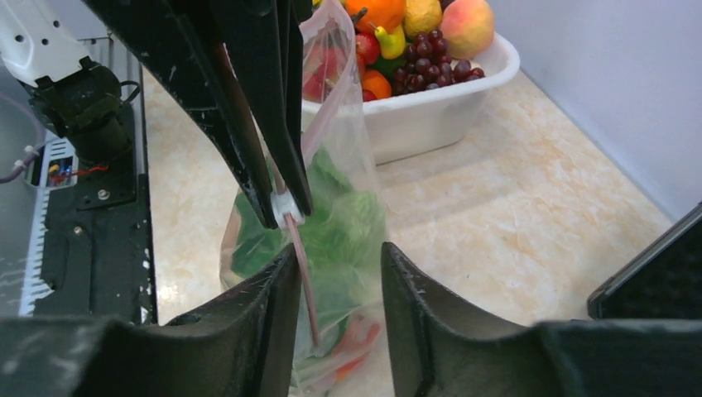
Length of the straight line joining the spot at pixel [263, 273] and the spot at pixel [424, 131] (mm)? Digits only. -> 424
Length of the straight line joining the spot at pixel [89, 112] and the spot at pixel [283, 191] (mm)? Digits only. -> 415
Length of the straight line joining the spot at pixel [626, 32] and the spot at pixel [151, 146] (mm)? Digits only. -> 751
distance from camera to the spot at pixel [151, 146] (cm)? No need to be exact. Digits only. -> 53
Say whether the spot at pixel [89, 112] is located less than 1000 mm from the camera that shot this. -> yes
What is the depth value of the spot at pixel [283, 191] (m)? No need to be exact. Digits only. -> 0.13
